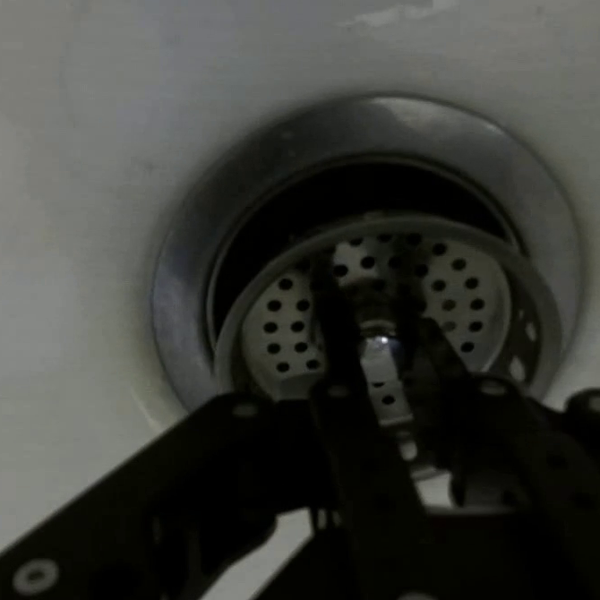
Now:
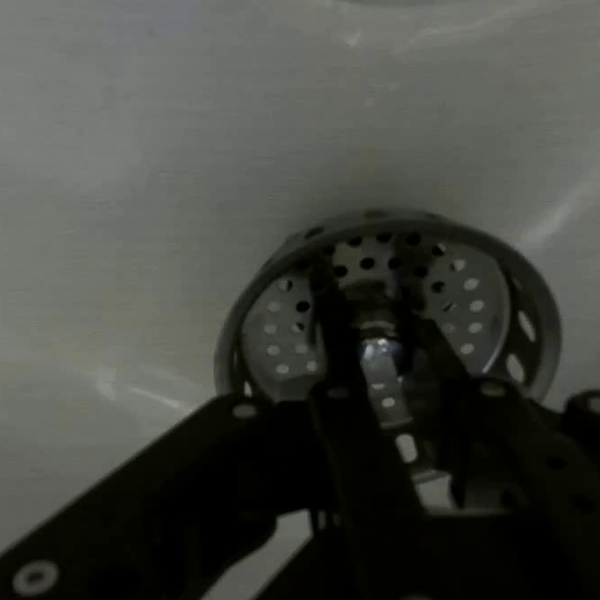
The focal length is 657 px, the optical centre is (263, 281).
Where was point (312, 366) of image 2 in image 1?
moved
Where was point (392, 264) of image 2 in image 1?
moved
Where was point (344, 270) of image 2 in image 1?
moved
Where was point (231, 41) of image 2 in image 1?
hidden
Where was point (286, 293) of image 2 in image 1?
moved
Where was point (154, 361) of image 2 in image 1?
out of view
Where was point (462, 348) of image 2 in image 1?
moved
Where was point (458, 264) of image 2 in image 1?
moved
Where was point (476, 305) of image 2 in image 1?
moved
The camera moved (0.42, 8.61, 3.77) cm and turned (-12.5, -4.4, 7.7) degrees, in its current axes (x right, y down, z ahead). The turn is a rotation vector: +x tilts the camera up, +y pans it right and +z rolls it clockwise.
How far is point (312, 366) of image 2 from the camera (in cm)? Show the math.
In image 1: it moved, so can't triangulate
Depth ≈ 17.9 cm
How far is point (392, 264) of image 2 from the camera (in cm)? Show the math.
In image 1: it moved, so can't triangulate
Depth ≈ 16.4 cm
